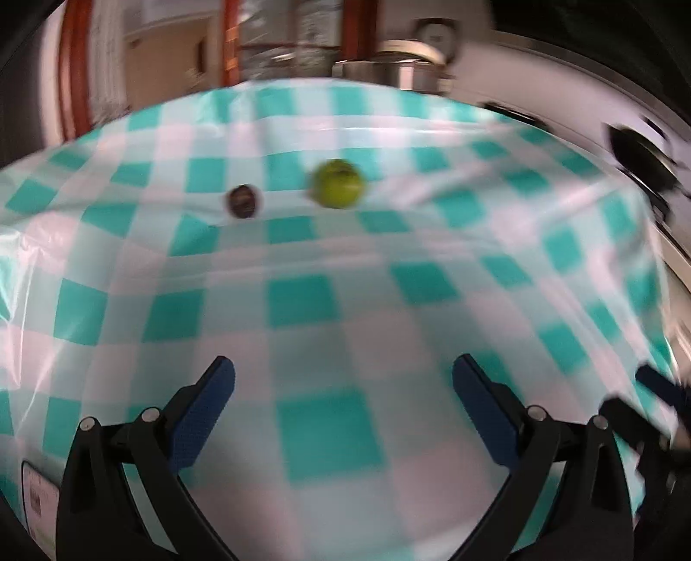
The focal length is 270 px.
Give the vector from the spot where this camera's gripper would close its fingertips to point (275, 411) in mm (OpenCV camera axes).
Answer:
(-42, 43, 16)

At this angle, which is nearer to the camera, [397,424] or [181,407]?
[181,407]

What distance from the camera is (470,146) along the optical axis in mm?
370

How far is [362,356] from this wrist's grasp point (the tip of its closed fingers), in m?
0.05

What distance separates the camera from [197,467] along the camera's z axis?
0.364 feet

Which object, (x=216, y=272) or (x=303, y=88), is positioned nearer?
(x=216, y=272)

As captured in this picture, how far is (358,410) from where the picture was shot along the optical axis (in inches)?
5.93

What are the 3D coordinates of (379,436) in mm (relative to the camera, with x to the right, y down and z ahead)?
(21, 90, 138)

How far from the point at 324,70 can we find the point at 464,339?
5.538 feet

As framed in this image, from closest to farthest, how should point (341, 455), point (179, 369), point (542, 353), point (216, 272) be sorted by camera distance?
point (341, 455) → point (179, 369) → point (542, 353) → point (216, 272)

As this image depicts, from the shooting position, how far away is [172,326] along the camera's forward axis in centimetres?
18.4

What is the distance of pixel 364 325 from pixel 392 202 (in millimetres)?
213

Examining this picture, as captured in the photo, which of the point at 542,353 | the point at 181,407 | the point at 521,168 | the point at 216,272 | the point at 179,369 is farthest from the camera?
the point at 521,168

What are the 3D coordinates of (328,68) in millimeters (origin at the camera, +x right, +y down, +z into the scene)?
(-94, -1290, 1206)

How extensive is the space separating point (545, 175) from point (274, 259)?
0.38 meters

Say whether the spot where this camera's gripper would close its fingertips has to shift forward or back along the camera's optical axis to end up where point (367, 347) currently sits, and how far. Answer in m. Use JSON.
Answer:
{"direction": "forward", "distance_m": 0.055}

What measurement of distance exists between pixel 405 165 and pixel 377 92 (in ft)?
0.43

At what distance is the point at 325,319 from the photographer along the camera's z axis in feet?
0.67

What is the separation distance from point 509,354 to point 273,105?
1.326ft

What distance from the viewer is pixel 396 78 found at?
2.397ft

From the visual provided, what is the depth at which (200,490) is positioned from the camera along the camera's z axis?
0.329 feet

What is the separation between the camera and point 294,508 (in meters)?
0.10

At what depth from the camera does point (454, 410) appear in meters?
0.15

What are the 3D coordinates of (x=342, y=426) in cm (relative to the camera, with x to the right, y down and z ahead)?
(-0.1, 8.5, 14.2)

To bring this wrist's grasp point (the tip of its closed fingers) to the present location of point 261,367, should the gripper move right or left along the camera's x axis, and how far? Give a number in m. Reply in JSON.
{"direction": "left", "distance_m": 0.056}

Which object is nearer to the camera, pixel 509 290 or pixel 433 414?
pixel 433 414

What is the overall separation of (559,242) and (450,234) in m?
0.16
